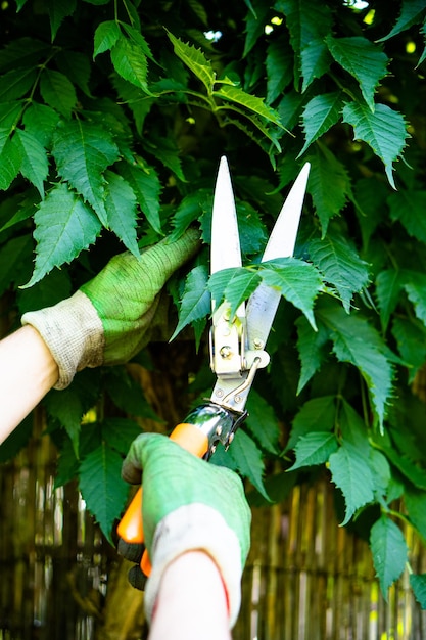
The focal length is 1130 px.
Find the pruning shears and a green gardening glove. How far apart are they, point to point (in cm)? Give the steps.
Pruning shears: at (231, 337), depth ≈ 84.7 cm
Green gardening glove: at (189, 513), depth ≈ 70.5 cm
Difference in the image plane ≈ 11.2 cm
Depth difference = 84.7 - 70.5 = 14.2 cm
Distance = √(difference in the image plane² + depth difference²) = √(11.2² + 14.2²) = 18.1 cm
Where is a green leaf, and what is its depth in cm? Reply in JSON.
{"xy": [362, 354], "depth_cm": 97.9}
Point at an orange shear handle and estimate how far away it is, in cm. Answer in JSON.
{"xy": [135, 506], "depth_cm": 77.8}
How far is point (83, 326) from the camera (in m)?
0.900
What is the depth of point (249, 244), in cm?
91.8
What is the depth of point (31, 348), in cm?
87.3
